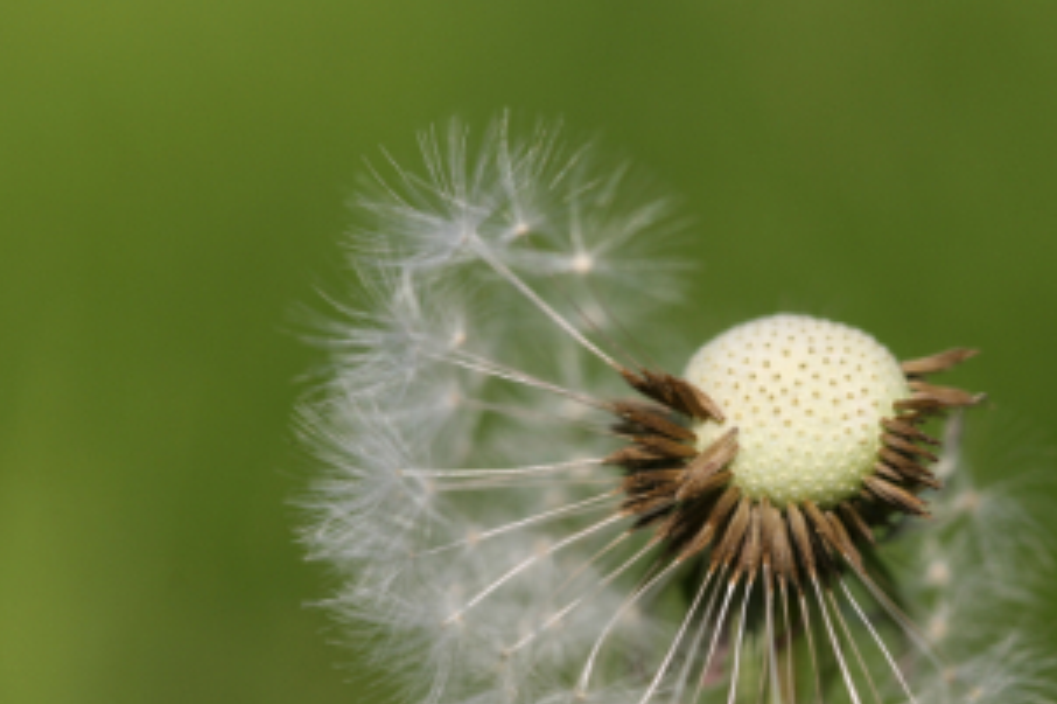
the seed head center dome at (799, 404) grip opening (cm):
1
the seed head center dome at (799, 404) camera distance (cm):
13
